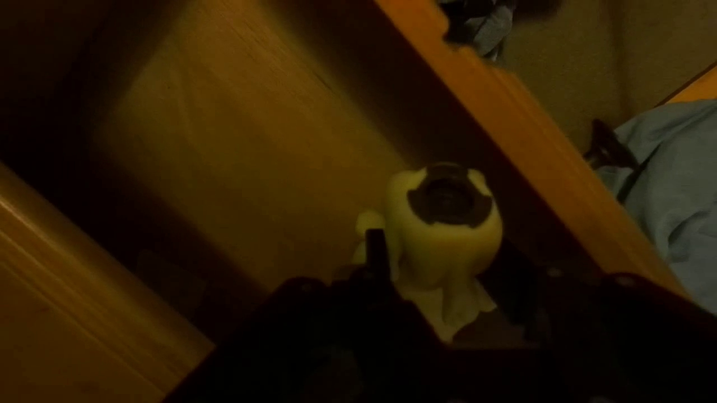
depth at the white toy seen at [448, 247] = 6 inches.
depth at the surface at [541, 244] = 11 inches.
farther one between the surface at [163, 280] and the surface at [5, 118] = The surface at [163, 280].
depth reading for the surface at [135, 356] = 6 inches.
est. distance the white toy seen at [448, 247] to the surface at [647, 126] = 14 inches.
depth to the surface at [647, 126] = 15 inches.
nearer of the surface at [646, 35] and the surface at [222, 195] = The surface at [222, 195].
